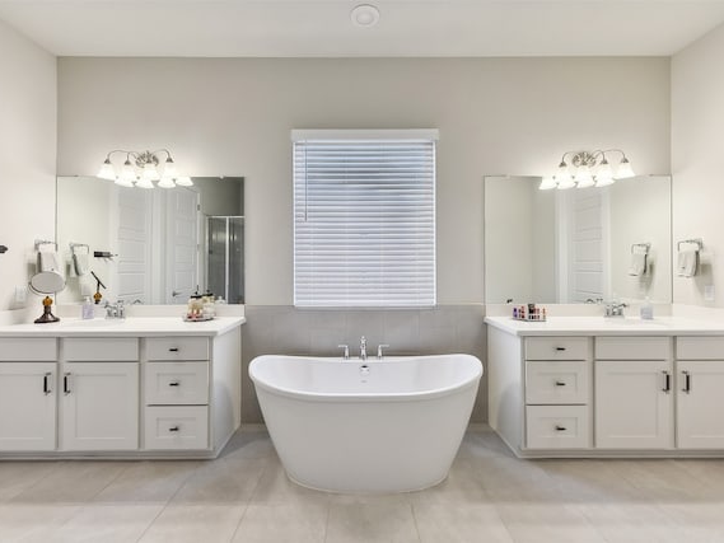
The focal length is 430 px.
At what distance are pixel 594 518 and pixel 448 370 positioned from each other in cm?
104

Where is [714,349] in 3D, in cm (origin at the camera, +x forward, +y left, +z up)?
(248, -202, -45)

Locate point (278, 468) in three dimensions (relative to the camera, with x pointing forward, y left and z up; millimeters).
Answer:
(2387, 468, -1098)

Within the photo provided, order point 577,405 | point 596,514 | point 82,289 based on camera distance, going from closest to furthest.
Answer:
point 596,514
point 577,405
point 82,289

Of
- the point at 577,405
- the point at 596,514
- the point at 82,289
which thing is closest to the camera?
the point at 596,514

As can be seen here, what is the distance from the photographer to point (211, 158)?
3010 mm

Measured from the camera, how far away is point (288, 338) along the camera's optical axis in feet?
9.82

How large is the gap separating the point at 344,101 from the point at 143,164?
4.82ft

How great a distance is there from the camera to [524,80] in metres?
3.01

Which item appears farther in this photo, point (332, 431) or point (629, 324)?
point (629, 324)

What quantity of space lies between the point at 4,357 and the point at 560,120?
3802mm

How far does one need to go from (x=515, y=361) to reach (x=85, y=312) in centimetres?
282

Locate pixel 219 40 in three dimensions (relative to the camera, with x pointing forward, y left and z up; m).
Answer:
(2.77, 0.92, 1.50)

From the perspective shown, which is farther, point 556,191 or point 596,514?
point 556,191

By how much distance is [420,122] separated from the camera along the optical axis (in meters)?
3.01

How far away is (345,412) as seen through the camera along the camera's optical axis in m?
2.01

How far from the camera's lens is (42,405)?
2.41 metres

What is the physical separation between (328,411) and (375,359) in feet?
2.73

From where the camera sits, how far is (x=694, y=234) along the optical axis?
2869 mm

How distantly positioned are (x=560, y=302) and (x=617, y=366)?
0.64m

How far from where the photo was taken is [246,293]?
3.01 meters

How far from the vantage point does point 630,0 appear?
242 cm
